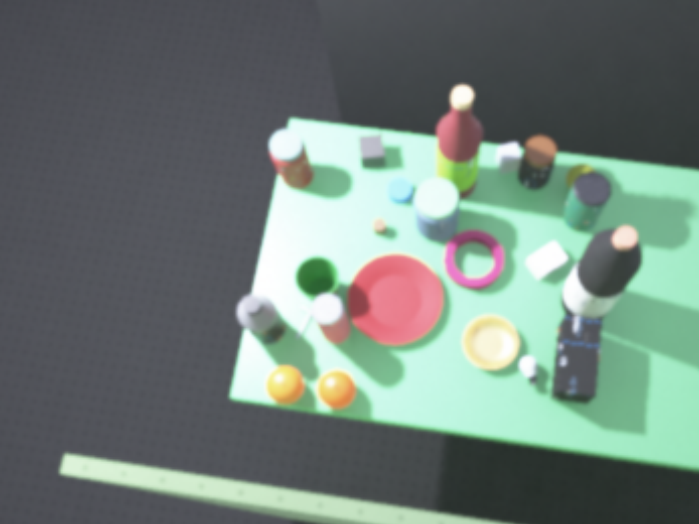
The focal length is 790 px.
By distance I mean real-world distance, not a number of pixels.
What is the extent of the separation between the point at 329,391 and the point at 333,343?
0.113 metres

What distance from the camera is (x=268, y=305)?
1.336 meters

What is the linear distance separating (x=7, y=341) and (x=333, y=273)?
1.439m

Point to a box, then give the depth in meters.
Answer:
(577, 359), 1.290 meters

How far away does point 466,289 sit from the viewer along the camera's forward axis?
1.429 m

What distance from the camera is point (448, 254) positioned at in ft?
4.696

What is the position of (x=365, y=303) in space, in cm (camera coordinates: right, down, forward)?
(3.0, 7.5, 143.3)

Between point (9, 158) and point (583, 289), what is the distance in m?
2.056

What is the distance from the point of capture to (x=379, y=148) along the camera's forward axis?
1492 mm

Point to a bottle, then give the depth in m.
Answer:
[262, 319], 1.327 m

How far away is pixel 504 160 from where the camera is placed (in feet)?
4.778

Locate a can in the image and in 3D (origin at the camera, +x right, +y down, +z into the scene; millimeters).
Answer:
[587, 200], at (405, -105, 1337)

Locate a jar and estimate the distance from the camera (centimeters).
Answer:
(536, 164), 139.0 centimeters

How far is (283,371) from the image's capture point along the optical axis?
1.354m

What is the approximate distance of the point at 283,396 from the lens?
4.403 feet

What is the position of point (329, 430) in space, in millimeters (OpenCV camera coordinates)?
(-58, 483, 2248)

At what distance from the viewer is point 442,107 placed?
2.014 meters

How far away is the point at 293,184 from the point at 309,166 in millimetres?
49
